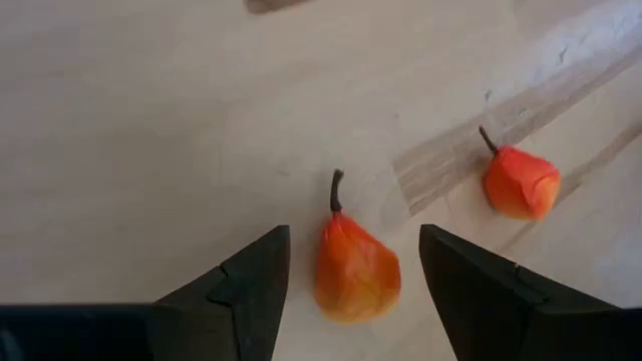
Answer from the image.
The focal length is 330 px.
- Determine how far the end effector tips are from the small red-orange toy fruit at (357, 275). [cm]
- 1.3 centimeters
